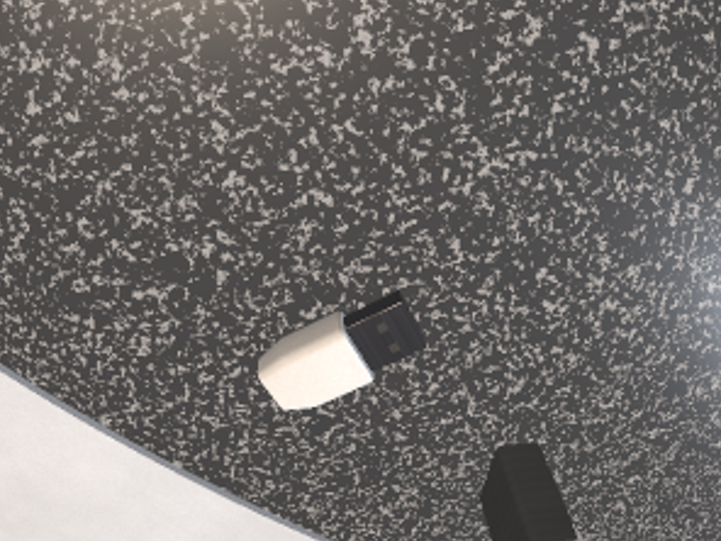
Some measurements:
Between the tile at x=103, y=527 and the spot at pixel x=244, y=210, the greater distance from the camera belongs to the tile at x=103, y=527.
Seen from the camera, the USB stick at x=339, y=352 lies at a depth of 10.7 cm.
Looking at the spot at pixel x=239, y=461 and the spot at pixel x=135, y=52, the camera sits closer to the spot at pixel x=135, y=52.
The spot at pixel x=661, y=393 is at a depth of 13.4 cm.
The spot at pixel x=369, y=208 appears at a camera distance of 10.5 cm.
